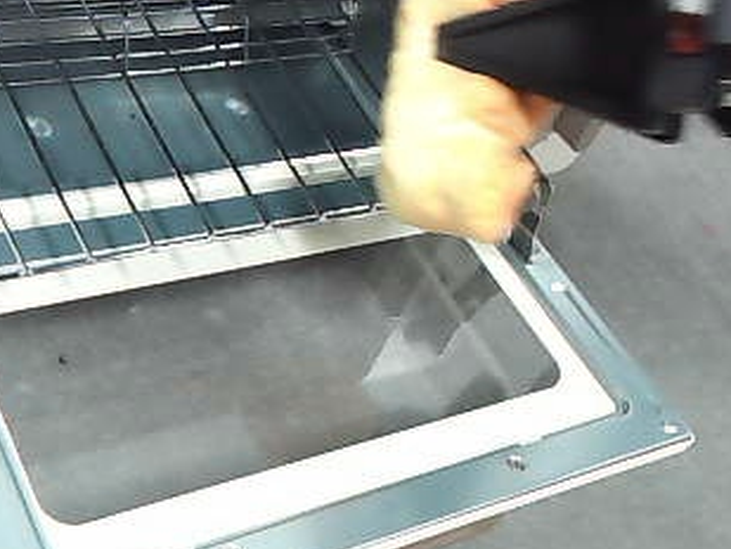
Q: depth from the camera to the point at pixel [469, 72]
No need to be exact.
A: 38 cm
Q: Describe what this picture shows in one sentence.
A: A blurry hand is next to the open glass door of a small oven with a wire rack inside, and a black device pokes in from the upper right.
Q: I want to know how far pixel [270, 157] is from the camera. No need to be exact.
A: 49 cm
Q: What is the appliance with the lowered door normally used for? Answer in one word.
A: Cooking
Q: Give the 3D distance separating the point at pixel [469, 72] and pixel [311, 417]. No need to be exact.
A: 15 cm
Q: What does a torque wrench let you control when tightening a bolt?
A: How tightly it is turned
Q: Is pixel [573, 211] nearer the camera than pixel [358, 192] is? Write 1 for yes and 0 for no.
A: 0
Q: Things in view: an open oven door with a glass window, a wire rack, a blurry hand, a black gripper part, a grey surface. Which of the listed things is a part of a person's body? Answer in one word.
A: Hand
